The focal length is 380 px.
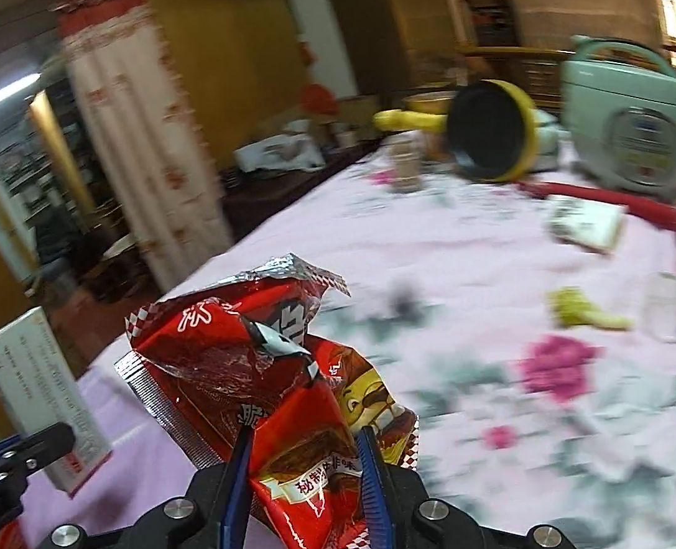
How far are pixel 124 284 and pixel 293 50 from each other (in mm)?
2341

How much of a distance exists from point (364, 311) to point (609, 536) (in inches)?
9.64

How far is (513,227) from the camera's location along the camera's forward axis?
15.30 inches

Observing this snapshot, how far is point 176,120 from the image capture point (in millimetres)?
1652

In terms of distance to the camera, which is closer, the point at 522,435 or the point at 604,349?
the point at 522,435

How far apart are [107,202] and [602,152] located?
384.4 centimetres

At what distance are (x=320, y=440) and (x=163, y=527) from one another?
0.054m

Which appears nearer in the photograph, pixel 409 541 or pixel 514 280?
pixel 409 541

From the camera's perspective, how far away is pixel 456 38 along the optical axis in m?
2.786

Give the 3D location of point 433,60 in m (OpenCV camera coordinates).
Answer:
(0.697, -1.558, 2.388)

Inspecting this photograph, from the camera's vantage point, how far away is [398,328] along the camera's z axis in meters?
0.292

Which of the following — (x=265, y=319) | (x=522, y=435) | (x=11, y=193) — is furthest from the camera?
(x=11, y=193)

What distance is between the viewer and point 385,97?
2.290m

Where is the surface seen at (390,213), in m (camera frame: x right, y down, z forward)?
(0.065, -0.076, 0.470)

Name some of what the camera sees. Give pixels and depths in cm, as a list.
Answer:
- white packet (586, 223): 32.4 cm
- yellow-green scrap (586, 310): 24.6 cm
- crinkly red snack wrapper (282, 378): 10.5 cm

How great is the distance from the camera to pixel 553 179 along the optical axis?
0.482 m

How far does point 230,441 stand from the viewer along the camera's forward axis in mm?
113

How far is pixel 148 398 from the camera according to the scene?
0.111m
